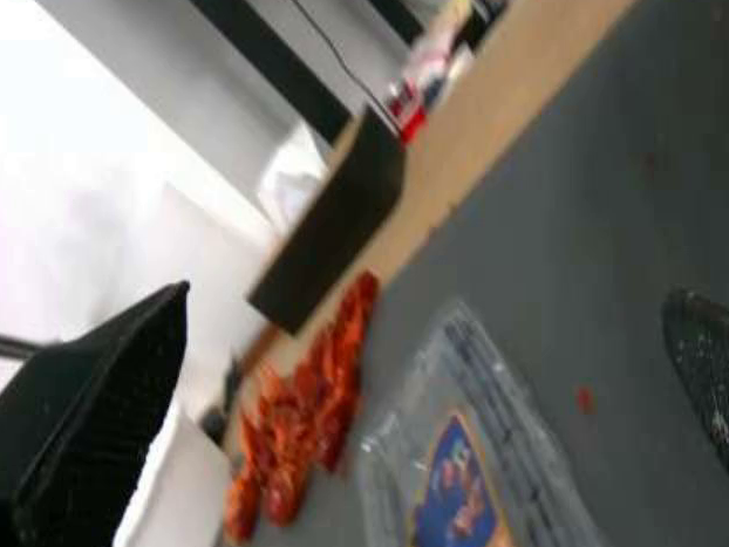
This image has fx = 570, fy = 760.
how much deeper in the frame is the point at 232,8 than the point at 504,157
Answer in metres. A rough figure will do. 0.36 meters.
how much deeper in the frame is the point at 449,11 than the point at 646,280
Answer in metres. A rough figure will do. 0.95 meters.
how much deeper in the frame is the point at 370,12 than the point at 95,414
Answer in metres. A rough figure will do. 1.21 meters.
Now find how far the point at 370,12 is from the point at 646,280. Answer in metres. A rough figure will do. 1.12 meters.
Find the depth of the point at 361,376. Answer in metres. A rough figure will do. 0.51 meters.
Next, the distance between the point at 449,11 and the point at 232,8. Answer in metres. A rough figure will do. 0.56 meters.
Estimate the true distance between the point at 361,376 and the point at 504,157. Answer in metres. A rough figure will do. 0.19 meters.
